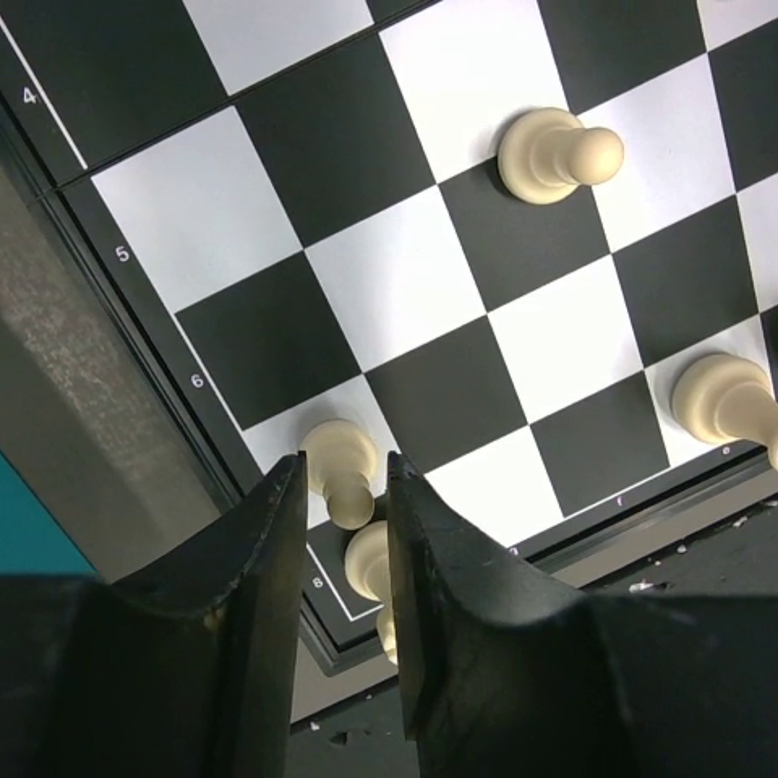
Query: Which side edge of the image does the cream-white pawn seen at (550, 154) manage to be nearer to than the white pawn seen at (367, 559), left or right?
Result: right
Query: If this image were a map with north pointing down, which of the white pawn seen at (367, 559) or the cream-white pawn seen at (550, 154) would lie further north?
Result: the white pawn
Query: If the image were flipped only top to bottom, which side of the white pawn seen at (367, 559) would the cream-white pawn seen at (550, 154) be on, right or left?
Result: right
